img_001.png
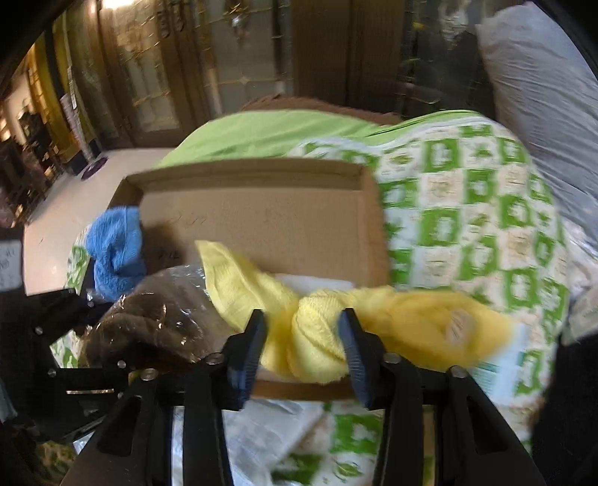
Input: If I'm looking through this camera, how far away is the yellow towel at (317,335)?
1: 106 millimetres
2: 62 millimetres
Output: 1: 106 millimetres
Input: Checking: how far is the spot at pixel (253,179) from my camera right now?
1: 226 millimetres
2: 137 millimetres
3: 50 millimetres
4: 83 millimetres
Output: 1: 226 millimetres
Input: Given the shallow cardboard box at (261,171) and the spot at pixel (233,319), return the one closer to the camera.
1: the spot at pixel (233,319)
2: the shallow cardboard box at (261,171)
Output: 1: the spot at pixel (233,319)
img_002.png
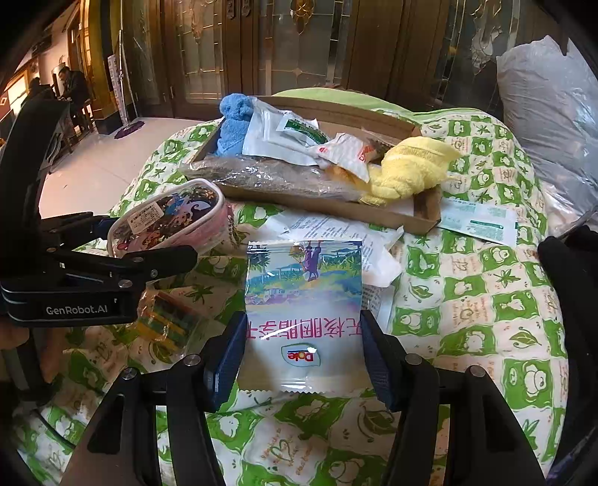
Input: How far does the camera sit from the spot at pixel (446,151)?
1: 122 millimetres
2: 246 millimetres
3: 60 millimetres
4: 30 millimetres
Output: 2: 246 millimetres
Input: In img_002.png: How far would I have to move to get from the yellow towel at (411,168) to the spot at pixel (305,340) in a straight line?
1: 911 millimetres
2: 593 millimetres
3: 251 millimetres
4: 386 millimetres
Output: 3: 251 millimetres
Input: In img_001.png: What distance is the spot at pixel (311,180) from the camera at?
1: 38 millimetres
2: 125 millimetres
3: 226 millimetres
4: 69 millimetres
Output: 3: 226 millimetres
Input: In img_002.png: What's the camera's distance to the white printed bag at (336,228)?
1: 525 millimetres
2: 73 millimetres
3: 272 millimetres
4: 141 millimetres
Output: 3: 272 millimetres
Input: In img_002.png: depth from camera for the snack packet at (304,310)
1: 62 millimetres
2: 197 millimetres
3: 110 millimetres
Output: 3: 110 millimetres
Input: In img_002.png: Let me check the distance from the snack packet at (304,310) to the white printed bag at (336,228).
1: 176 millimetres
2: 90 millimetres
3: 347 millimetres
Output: 1: 176 millimetres
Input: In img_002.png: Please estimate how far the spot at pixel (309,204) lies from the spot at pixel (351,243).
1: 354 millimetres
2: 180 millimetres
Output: 2: 180 millimetres
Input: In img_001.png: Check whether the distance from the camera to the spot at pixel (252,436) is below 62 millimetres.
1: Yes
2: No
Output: 2: No
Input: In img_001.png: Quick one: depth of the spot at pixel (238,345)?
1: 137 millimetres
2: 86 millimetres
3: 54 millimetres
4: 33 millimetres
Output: 2: 86 millimetres
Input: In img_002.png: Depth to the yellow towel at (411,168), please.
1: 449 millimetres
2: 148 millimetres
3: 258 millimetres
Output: 3: 258 millimetres
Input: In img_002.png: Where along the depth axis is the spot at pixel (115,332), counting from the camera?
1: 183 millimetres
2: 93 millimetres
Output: 1: 183 millimetres
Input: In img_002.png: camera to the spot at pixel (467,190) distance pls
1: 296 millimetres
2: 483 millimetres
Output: 1: 296 millimetres
